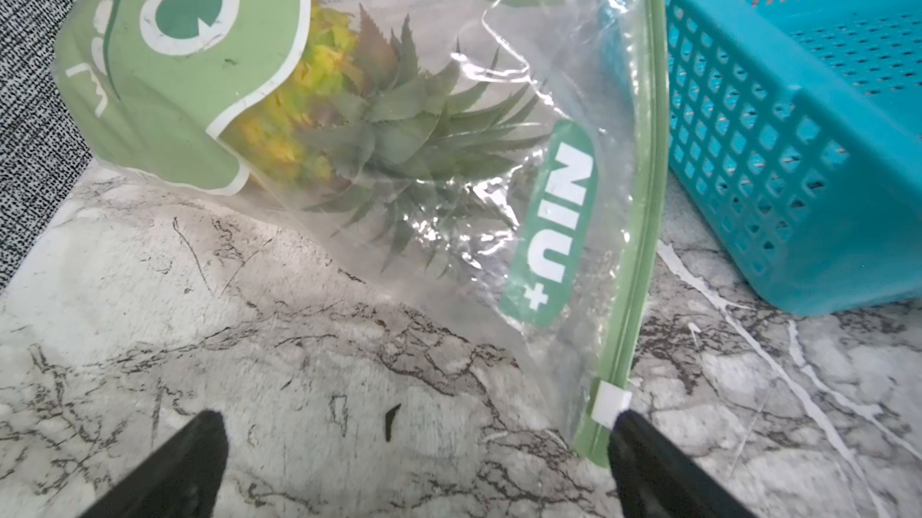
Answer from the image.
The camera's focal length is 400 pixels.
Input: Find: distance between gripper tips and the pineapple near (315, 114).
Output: About 10.6 centimeters
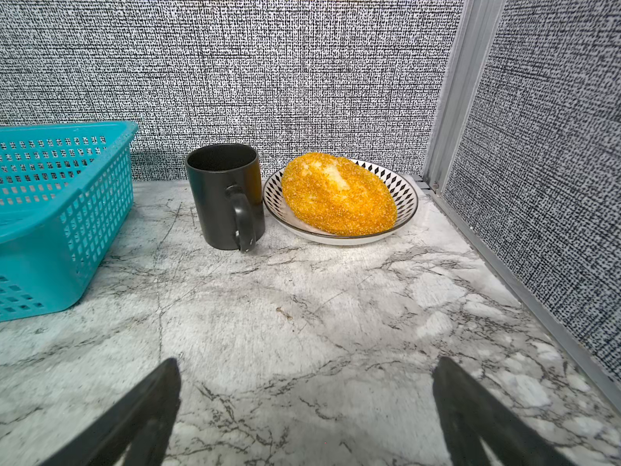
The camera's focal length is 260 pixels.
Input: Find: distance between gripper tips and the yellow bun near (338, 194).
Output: About 23.0 centimeters
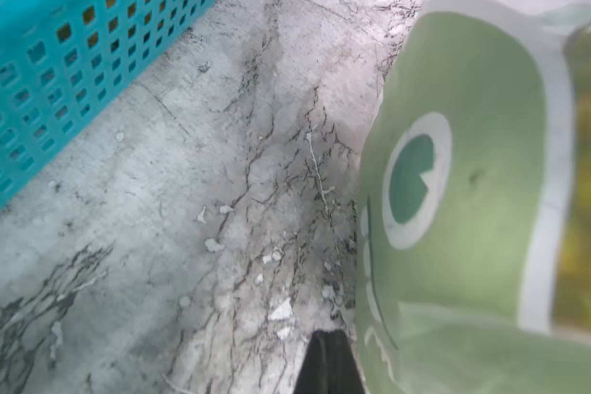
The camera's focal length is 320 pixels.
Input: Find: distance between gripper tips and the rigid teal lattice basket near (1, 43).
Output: About 10.8 centimeters
